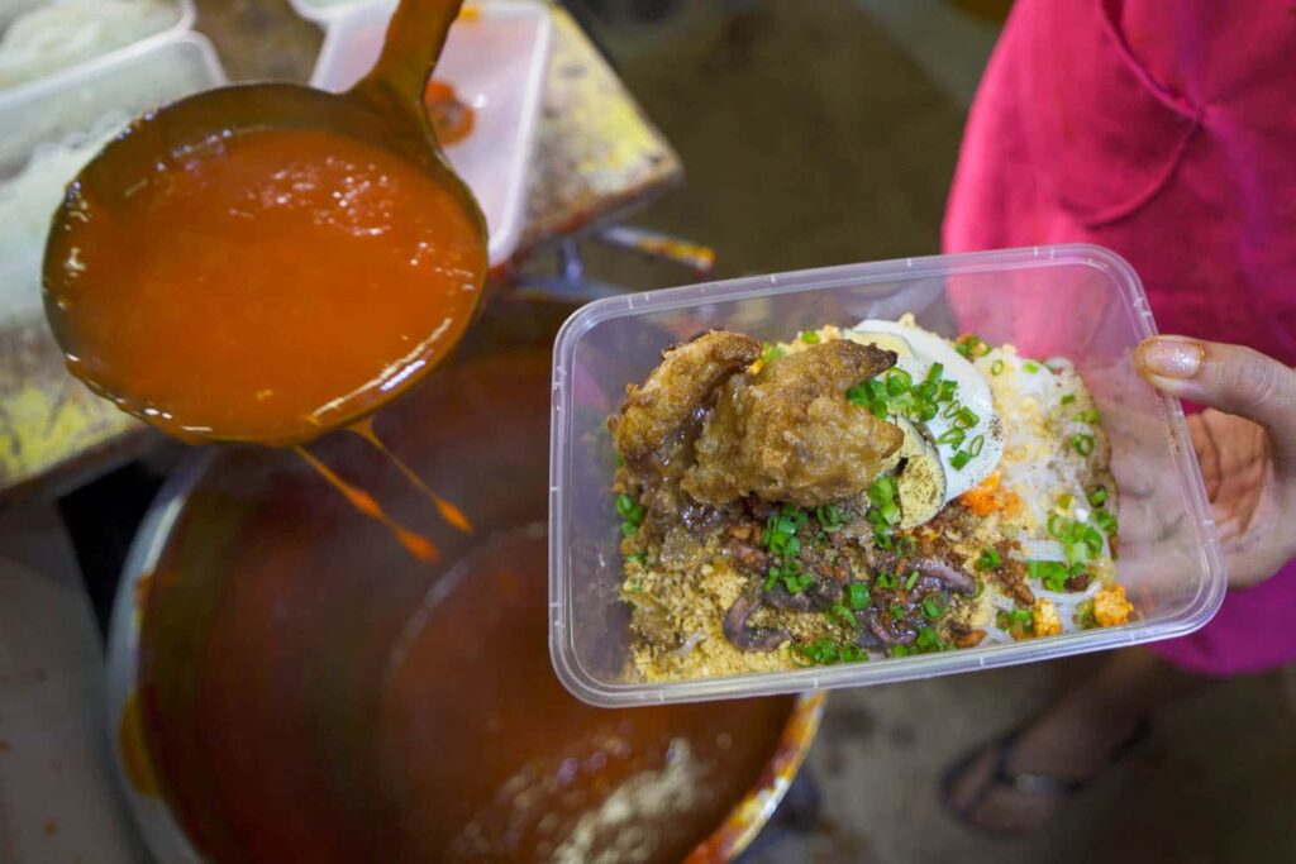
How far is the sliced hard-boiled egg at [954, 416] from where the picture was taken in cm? 33.3 centimetres.
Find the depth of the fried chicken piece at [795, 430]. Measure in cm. 30.0 centimetres.
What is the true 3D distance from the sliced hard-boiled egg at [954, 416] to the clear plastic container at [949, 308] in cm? 5.5 centimetres.
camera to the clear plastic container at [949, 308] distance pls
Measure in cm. 37.3 centimetres.
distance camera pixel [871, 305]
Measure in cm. 36.8 centimetres.
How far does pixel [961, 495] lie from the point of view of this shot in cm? 33.7 centimetres.
